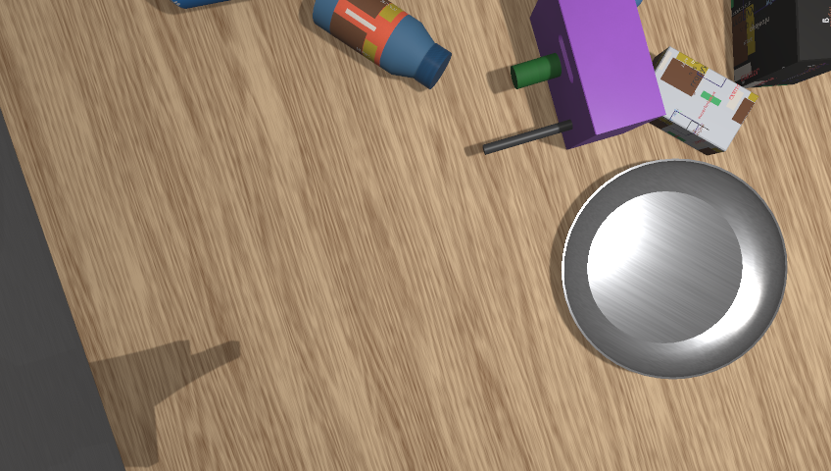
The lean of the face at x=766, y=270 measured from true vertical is 61°.
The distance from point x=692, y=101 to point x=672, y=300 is 14.8 centimetres.
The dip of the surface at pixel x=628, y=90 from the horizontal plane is 0°.
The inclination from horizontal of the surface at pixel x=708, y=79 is 0°.
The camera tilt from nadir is 3°.
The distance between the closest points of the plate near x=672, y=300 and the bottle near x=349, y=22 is 14.2 centimetres.
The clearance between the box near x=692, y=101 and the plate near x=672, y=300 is 1.0 centimetres.
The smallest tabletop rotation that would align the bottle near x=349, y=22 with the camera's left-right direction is 33°.
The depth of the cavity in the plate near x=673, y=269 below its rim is 1.4 centimetres.
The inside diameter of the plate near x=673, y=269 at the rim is 16.0 centimetres.
